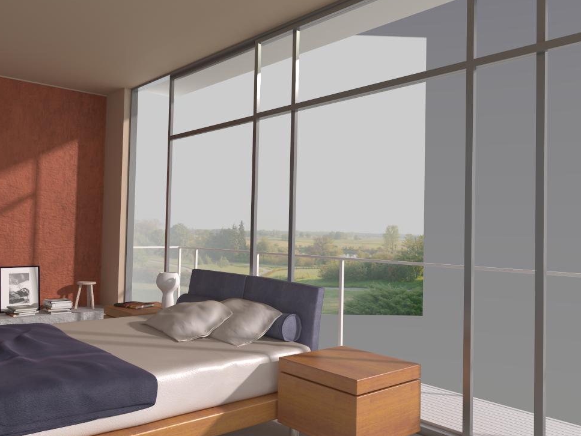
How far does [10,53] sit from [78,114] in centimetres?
152

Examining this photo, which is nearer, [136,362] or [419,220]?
[136,362]

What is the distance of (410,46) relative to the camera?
24.3m

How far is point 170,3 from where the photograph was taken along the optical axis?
4337 mm

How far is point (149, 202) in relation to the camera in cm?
2375

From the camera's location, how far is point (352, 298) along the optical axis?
23928mm

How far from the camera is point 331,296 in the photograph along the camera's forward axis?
23.9 m

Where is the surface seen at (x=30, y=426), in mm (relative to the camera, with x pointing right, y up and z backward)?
(-1143, -918, -2351)

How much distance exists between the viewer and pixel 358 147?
949 inches

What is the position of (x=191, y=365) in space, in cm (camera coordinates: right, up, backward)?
(-55, -82, -296)

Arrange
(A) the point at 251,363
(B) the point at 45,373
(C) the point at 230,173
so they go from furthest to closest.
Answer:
(C) the point at 230,173, (A) the point at 251,363, (B) the point at 45,373

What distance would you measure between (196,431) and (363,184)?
21721mm

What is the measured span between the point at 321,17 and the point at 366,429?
3.17 meters

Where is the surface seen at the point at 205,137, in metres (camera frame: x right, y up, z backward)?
(-3.80, 3.60, -23.90)

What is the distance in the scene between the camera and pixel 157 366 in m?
2.92

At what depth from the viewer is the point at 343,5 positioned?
417 cm

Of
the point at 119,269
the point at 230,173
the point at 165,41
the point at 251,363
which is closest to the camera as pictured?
the point at 251,363

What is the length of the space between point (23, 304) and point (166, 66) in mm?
3413

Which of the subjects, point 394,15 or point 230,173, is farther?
point 230,173

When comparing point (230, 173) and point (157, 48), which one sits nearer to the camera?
point (157, 48)

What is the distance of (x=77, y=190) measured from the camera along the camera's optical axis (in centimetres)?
713

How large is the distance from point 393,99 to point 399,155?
8.51 ft

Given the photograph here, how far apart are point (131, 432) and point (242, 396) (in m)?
0.71
